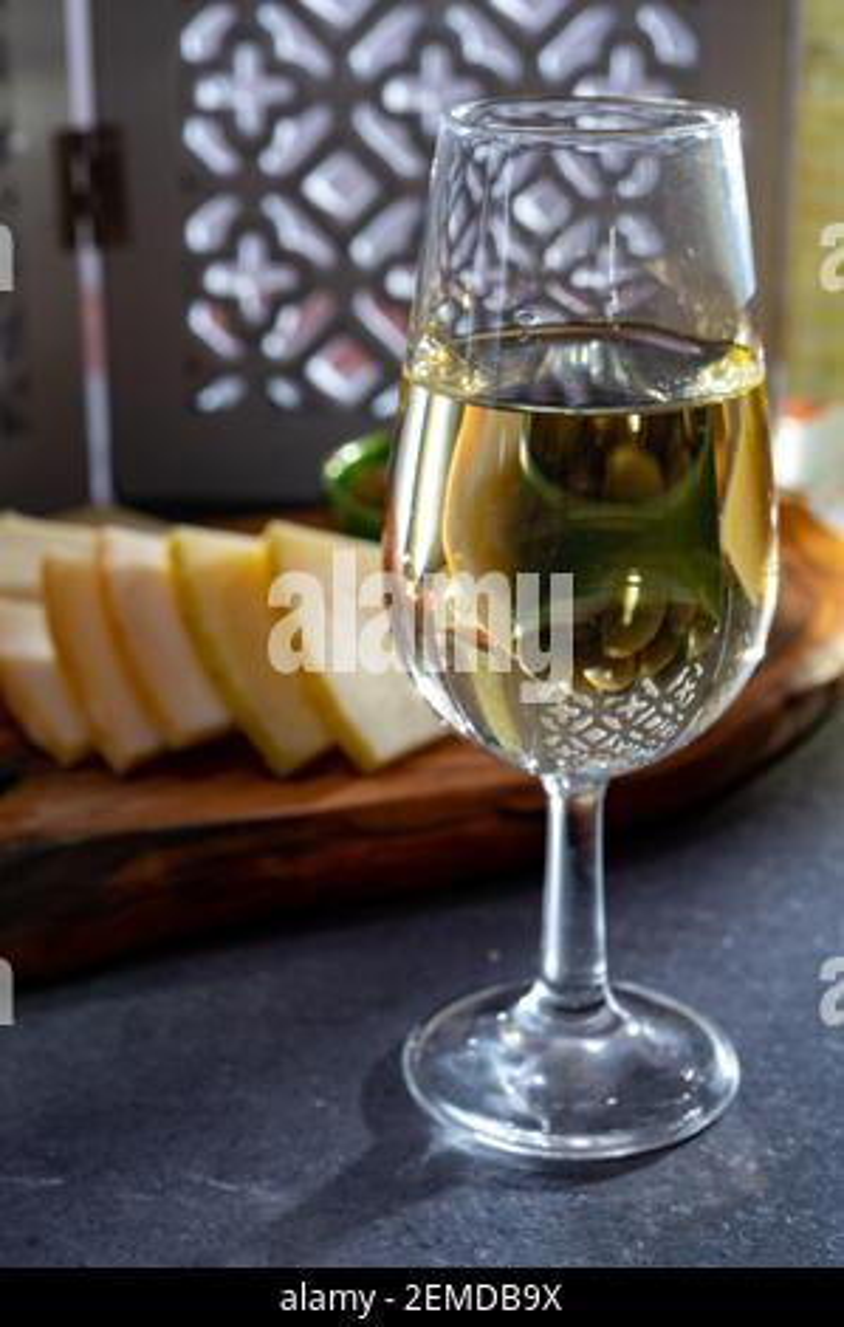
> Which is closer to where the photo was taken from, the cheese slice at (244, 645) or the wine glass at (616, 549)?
wine glass
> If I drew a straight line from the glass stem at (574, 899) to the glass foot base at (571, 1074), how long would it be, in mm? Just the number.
28
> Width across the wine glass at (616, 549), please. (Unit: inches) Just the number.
2.3
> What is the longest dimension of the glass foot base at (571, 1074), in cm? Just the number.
5.4
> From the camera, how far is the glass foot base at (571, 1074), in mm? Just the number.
566
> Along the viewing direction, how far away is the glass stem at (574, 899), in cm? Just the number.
56.7
